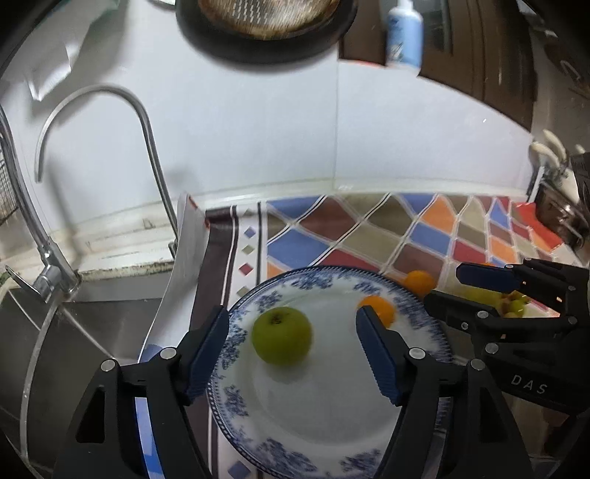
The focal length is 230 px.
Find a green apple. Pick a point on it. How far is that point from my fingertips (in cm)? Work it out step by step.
Where the fingertips would meet: pixel (291, 309), depth ≈ 13.1 cm
Green apple: pixel (281, 331), depth ≈ 15.9 cm
Forward = object depth - fingertip depth = 15.9 - 13.1 = 2.8 cm
Right of the fingertips ≈ -0.8 cm
Down from the fingertips ≈ 2.5 cm
Total distance = sqrt(forward^2 + right^2 + down^2) = sqrt(2.8^2 + (-0.8)^2 + 2.5^2) = 3.8 cm
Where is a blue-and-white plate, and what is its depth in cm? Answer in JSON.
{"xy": [318, 418], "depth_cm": 13.9}
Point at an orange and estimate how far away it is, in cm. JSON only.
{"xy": [384, 308], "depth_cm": 19.3}
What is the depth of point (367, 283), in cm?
23.8
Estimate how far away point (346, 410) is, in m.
0.142
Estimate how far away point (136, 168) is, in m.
0.268
